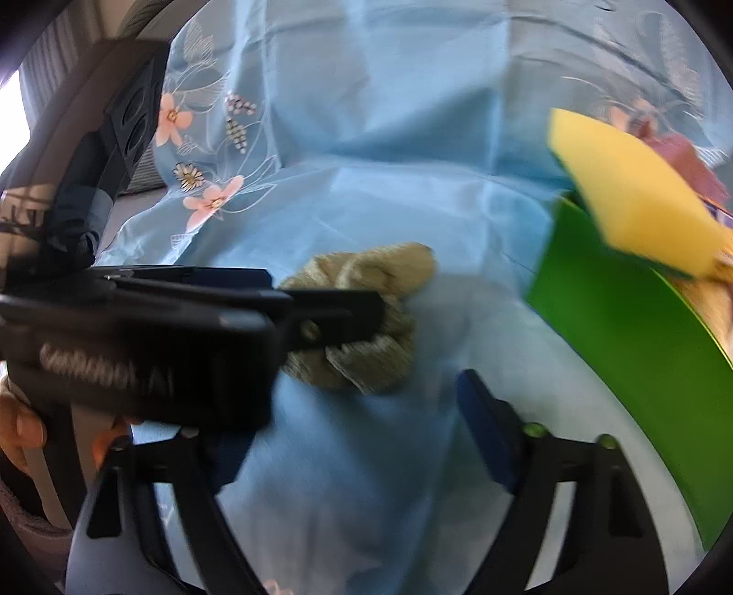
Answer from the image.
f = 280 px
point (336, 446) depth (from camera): 116 mm
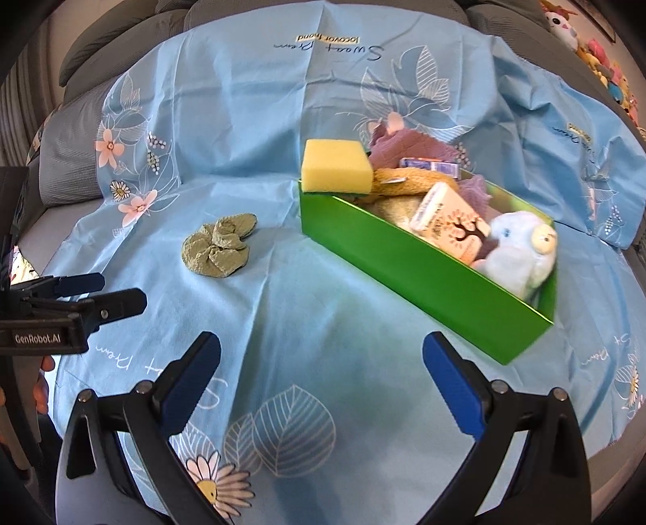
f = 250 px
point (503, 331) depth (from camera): 153 mm
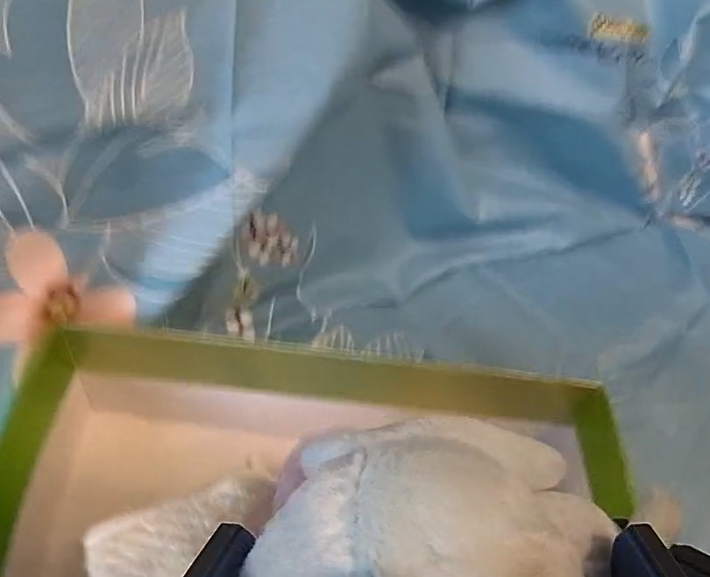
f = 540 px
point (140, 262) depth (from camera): 242 mm
